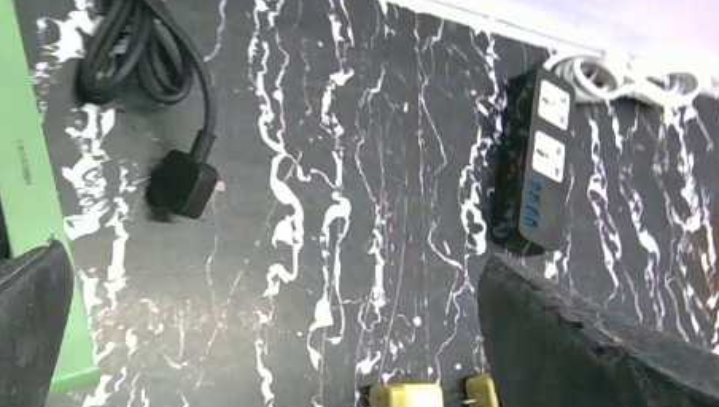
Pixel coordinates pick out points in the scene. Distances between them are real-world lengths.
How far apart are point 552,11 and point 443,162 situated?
0.668 feet

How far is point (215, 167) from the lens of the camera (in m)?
0.447

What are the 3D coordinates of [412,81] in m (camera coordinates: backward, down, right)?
(-0.560, -0.098, 0.042)

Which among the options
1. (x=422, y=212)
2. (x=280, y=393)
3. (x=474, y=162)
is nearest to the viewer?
(x=280, y=393)

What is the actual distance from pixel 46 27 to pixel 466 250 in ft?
1.142

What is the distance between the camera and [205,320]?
0.425 metres

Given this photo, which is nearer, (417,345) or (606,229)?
(417,345)

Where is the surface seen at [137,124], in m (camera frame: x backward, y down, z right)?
(-0.423, -0.050, -0.141)

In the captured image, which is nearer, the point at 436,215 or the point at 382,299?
the point at 382,299

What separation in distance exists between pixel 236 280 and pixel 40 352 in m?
0.317

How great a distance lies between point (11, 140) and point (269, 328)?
0.657 feet

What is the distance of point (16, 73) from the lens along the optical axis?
0.343m

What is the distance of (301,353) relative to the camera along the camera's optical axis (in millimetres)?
459

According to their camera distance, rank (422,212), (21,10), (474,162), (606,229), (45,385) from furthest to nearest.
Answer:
(606,229), (474,162), (422,212), (21,10), (45,385)

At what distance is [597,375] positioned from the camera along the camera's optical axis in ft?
0.318

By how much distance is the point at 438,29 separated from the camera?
0.588 m

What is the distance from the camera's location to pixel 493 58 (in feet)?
2.031

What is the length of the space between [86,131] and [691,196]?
0.608 meters

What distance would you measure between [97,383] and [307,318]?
0.144 m

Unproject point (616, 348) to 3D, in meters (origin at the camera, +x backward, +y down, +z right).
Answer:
(-0.093, 0.019, 0.033)

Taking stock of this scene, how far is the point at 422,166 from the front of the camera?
1.798 ft

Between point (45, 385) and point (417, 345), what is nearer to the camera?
point (45, 385)

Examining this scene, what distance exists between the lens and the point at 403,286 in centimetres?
51.6
